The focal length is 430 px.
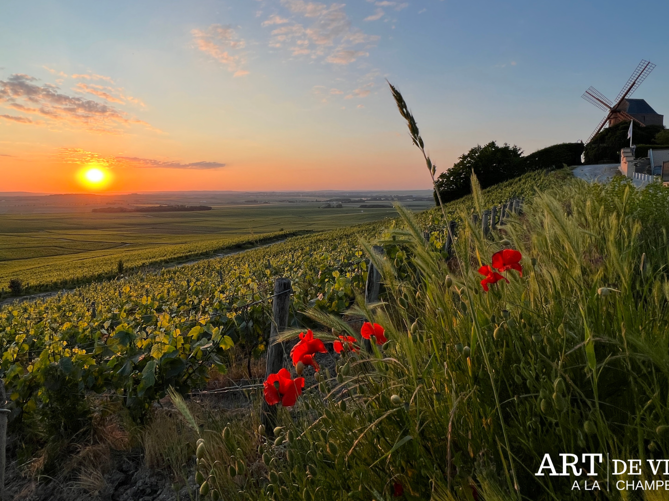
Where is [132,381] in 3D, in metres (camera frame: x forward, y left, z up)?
(4.38, 2.08, -1.35)

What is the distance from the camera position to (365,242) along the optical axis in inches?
102

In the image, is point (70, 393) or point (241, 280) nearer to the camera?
point (70, 393)

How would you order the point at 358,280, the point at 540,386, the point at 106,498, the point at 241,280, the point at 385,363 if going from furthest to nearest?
1. the point at 241,280
2. the point at 358,280
3. the point at 106,498
4. the point at 385,363
5. the point at 540,386

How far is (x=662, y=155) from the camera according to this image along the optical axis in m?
36.8

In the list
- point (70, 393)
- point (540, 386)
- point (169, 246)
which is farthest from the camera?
point (169, 246)

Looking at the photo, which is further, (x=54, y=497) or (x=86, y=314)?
(x=86, y=314)

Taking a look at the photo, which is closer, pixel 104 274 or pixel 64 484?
pixel 64 484

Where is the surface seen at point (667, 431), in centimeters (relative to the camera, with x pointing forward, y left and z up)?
(142, -97, -52)

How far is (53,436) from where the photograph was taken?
4.16 m

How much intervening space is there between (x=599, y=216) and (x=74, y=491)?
549 centimetres

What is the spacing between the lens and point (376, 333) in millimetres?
2206

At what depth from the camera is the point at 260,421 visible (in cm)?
332

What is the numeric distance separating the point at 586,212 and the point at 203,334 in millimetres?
4510

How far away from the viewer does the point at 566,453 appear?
1.45 m

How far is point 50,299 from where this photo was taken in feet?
66.6

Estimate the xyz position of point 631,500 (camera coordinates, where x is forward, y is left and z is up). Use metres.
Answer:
(1.20, -0.72, -0.61)

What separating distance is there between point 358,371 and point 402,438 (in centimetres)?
129

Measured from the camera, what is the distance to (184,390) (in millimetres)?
4590

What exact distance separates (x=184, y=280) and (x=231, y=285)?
24.4 ft

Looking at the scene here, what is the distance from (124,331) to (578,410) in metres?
5.02

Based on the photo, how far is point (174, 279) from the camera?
19.3m

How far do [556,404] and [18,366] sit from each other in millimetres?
5452
